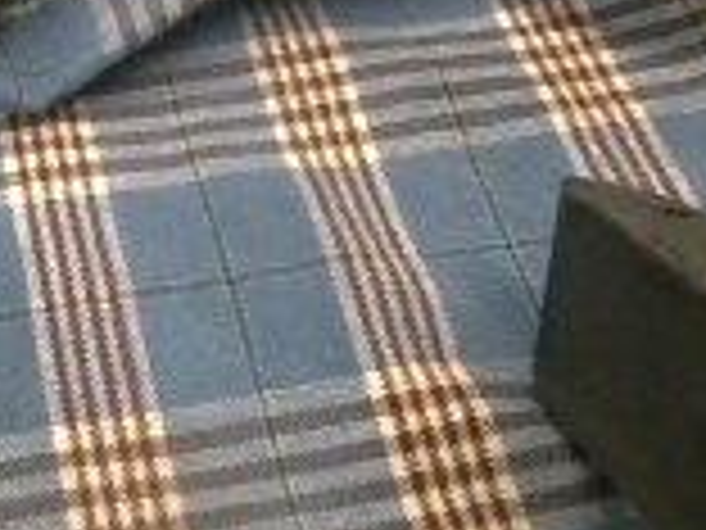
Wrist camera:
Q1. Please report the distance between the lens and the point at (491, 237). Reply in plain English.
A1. The depth of the point at (491, 237) is 4.6 inches.

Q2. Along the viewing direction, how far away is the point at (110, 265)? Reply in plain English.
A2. The image puts the point at (110, 265) at a depth of 4.2 inches.

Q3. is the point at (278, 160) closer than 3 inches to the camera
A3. No

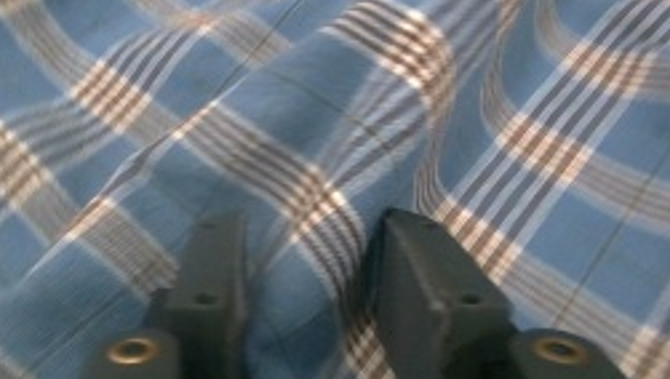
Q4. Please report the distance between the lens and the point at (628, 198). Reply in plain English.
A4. The depth of the point at (628, 198) is 5.2 inches.

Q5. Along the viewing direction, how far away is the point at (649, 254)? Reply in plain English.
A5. The image puts the point at (649, 254) at a depth of 4.8 inches.

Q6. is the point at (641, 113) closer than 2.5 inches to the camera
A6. No

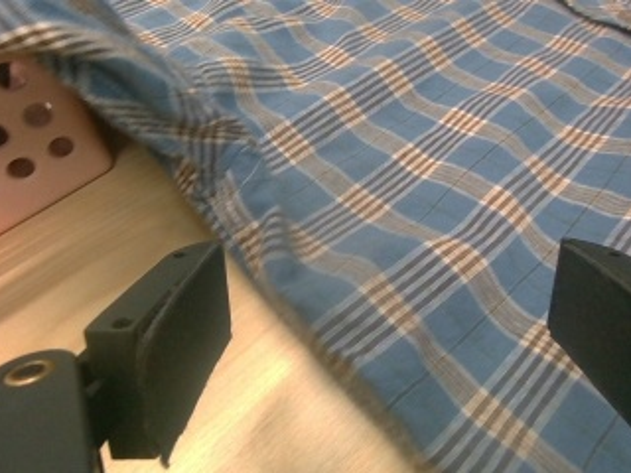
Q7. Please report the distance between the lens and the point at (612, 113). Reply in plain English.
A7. The depth of the point at (612, 113) is 7.7 inches.

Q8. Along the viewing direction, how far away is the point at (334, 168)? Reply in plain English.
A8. The image puts the point at (334, 168) at a depth of 7.3 inches.

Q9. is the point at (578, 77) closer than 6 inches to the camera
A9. No

